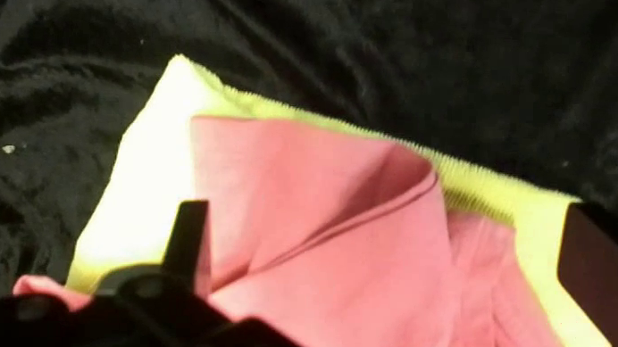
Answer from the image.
Range to the spot at [188, 216]? Tell me briefly. About 5.7 inches from the camera.
I'm checking: the spot at [201, 301] further than 3 inches from the camera? (Y/N) Y.
In this picture, how far from the camera is the spot at [550, 270]? Tell me briefly. I'd say 11.7 inches.
Estimate how far from the lens the spot at [347, 37] is. Tell me briefly. 11.3 inches or so.
